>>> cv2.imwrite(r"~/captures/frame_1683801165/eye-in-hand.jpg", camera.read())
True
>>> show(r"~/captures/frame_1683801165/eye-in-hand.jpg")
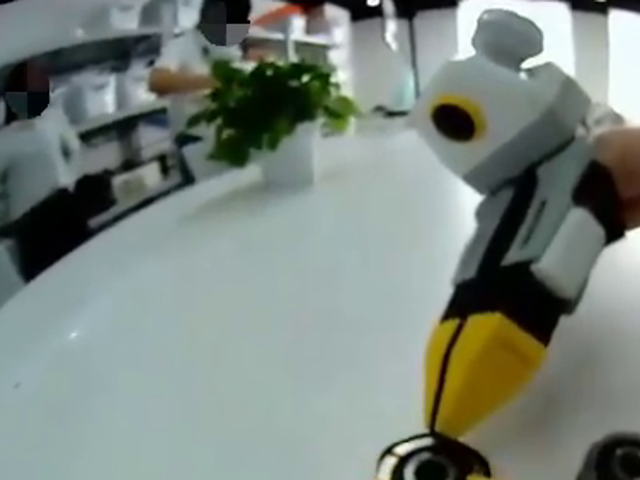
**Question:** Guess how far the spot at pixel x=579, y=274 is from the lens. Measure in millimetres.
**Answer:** Approx. 104 mm.

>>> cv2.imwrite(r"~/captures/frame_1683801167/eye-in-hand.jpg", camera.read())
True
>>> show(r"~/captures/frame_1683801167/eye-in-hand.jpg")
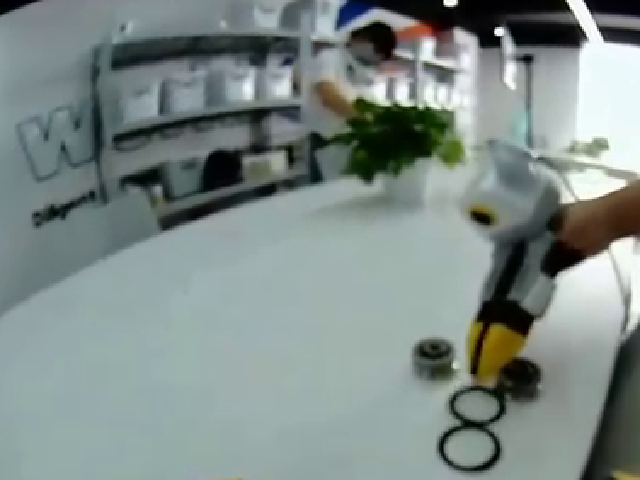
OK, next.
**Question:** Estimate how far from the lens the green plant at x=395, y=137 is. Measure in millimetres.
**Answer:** Approx. 891 mm.

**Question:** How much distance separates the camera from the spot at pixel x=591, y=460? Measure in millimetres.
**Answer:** Approx. 180 mm.

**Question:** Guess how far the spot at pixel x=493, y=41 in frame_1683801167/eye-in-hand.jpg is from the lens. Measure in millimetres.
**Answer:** Approx. 4427 mm.

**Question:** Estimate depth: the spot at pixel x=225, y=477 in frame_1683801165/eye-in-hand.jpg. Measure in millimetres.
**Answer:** Approx. 147 mm.

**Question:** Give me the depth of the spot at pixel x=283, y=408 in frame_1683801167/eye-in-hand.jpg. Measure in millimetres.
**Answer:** Approx. 289 mm.

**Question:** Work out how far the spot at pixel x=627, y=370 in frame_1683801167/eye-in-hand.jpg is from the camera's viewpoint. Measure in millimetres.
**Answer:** Approx. 246 mm.

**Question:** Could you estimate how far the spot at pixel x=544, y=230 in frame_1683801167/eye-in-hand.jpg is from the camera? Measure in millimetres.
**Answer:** Approx. 258 mm.

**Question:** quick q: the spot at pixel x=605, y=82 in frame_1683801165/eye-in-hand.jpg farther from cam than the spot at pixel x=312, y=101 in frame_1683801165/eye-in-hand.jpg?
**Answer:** Yes.

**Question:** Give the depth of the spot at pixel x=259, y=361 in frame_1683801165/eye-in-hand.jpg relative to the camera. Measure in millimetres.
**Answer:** Approx. 229 mm.

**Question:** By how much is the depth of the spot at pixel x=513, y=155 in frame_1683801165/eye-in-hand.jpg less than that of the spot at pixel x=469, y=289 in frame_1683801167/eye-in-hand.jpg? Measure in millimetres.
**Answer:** 294 mm.

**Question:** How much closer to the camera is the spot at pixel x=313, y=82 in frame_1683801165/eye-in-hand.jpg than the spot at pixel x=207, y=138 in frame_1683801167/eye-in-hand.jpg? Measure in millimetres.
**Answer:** 2097 mm.

